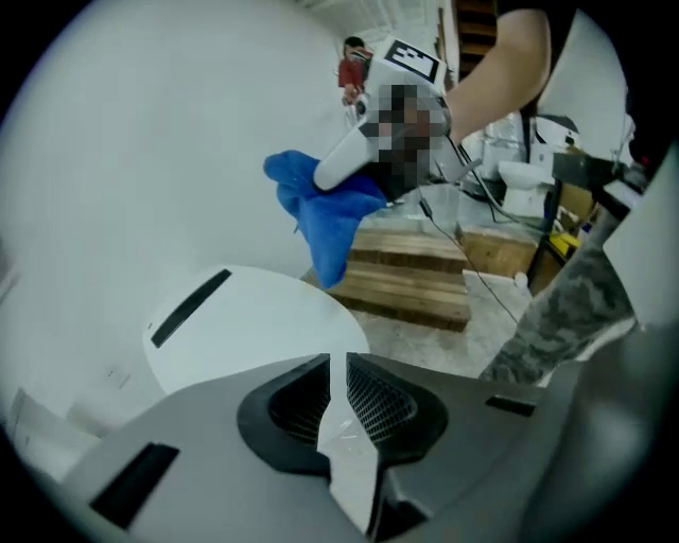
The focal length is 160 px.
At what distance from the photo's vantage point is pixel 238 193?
0.626 meters

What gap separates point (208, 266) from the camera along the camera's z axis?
0.558 m

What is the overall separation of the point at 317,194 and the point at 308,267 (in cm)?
104.3

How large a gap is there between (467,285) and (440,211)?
0.682 metres

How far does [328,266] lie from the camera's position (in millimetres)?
160

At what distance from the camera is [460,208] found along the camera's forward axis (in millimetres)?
1194

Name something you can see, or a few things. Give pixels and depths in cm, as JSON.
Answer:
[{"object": "lid", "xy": [243, 325], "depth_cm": 31.7}, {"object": "cloth", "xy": [324, 213], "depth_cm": 14.9}]

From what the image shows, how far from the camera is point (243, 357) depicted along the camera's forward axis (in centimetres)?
26.5

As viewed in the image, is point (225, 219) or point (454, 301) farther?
point (454, 301)

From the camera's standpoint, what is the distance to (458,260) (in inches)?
31.95

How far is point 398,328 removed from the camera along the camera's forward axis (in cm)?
77.5

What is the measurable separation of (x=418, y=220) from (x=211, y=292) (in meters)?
1.314

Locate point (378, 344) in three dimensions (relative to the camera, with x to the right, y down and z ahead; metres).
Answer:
(0.192, 0.348, 0.730)

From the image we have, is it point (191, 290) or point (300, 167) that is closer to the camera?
point (300, 167)

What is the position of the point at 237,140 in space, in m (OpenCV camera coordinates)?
(-0.473, -0.617, 0.546)

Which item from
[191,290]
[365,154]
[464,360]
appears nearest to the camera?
[365,154]

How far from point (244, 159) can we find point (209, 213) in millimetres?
321

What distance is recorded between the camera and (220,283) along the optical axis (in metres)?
0.412
